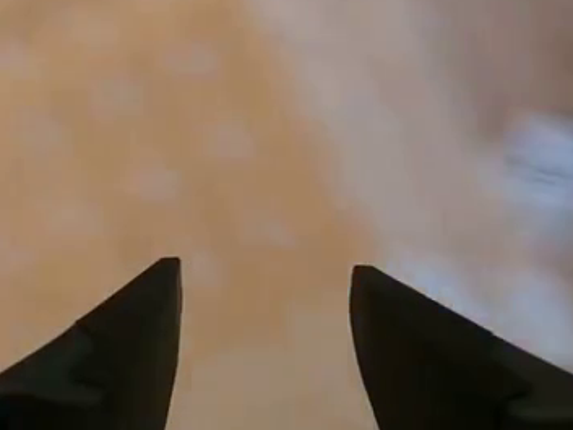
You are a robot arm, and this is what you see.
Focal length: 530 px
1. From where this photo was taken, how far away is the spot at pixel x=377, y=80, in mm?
189
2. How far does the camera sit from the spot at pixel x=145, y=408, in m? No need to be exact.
0.07
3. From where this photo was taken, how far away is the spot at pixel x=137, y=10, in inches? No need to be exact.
7
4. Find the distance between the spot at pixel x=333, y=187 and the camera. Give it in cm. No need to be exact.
19
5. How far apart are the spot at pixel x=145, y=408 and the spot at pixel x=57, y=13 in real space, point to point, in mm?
158
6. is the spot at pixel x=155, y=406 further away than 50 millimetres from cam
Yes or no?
yes
